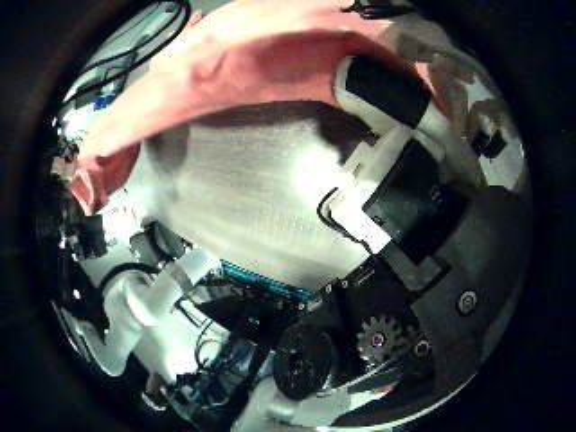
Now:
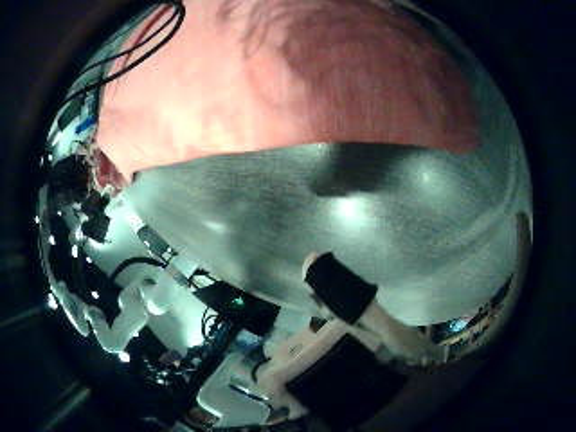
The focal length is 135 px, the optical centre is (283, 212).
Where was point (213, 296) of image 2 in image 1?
[221, 312]
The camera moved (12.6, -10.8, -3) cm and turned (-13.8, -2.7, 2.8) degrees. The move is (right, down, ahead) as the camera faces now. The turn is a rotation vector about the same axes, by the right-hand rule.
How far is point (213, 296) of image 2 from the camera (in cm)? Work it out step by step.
Match in image 1: (221, 312)
Lens distortion: too large to triangulate
Estimated depth ≈ 49.3 cm
